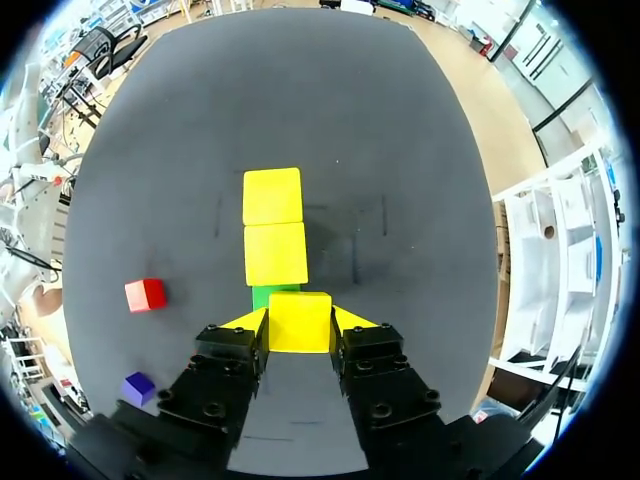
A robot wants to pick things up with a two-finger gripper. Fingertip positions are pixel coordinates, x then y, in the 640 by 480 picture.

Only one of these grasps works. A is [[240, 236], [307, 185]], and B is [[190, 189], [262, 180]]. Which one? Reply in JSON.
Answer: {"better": "A", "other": "finger_hits_object"}

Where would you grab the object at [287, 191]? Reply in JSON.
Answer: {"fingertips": [[237, 237], [321, 230]]}

